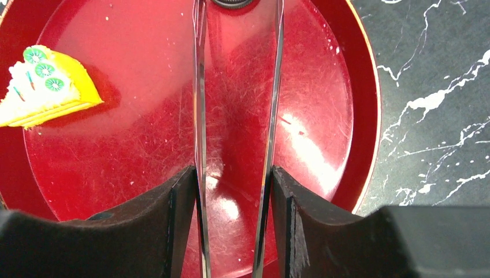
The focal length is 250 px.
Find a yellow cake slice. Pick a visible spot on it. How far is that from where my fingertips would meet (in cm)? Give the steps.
Where the fingertips would meet: at (232, 171), depth ≈ 14.9 cm
Yellow cake slice: at (46, 87), depth ≈ 17.3 cm
Ahead = object depth − fingertip depth = 17.3 − 14.9 = 2.4 cm
Right of the fingertips ≈ -13.1 cm
Down from the fingertips ≈ -5.5 cm
Distance = √(ahead² + right² + down²) = √(2.4² + (-13.1)² + (-5.5)²) = 14.4 cm
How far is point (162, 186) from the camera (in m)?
0.108
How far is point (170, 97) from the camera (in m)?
0.206
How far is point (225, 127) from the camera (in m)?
0.203
